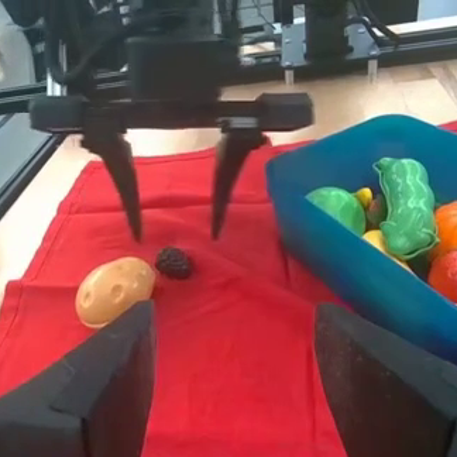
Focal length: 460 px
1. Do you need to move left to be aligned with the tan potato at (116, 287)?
yes
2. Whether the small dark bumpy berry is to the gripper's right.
no
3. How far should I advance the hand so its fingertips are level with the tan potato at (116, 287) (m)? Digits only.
0.191
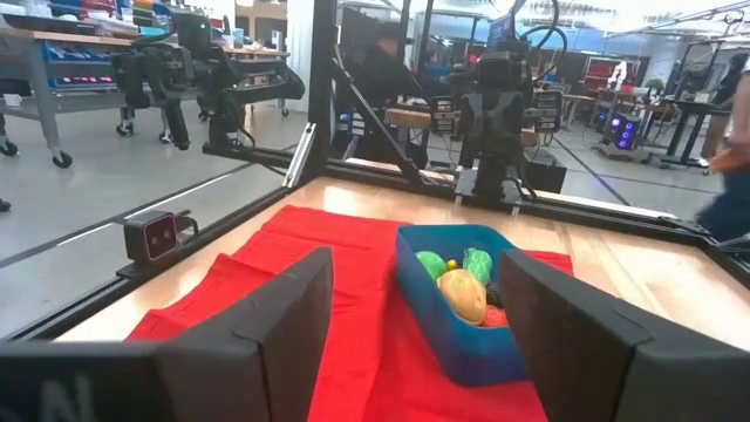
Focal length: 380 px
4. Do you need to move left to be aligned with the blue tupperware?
no
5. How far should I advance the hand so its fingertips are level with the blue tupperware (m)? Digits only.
0.138
